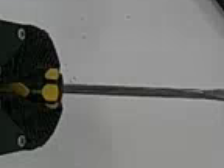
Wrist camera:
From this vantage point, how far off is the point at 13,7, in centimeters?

25.3 cm.

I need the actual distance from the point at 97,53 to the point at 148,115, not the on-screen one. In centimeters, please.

6.2 cm.

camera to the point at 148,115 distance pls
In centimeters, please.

26.4 cm.

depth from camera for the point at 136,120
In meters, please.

0.263 m.

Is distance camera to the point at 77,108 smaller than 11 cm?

No.

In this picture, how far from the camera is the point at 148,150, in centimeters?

26.5 cm.

